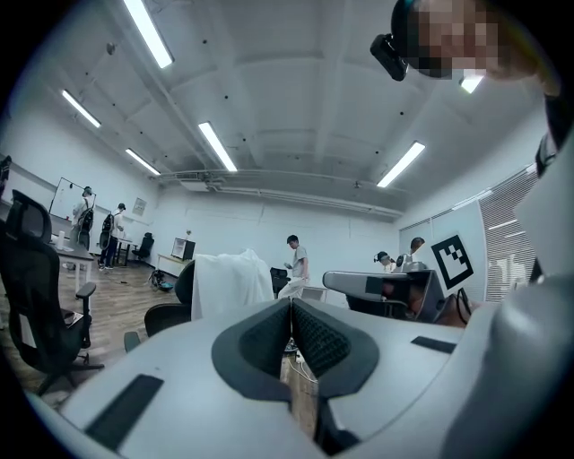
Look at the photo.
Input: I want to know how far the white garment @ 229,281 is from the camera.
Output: roughly 0.38 m
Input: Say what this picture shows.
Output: It shows a gripper's view of a bright, white-walled workspace with several people, desks and office chairs.
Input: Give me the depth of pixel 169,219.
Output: roughly 4.00 m
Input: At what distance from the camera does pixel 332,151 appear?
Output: roughly 3.02 m
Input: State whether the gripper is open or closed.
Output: The gripper looks closed or nearly closed, with its dark jaws together at the tips.
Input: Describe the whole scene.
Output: A fisheye view looks past a gripper into a large white-walled room with a wood-look floor and long ceiling lights. Several people stand around the room, some wearing gear on their heads, and there are desks and black office chairs, one of them near a draped white cloth. A black-and-white square marker is on the right, and part of a person with a blurred face leans in at the upper right.
